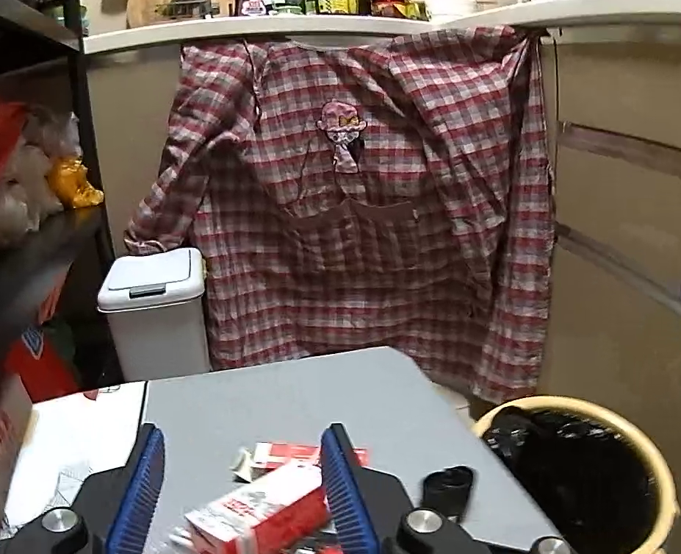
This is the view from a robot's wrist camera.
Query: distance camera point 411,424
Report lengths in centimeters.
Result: 47.1
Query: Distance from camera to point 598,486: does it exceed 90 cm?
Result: No
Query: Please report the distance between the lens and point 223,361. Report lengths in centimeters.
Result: 99.4
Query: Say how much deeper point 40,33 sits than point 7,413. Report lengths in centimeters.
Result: 9.1
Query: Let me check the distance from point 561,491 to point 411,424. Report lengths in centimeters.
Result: 29.7
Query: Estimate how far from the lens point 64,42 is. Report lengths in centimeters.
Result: 61.9
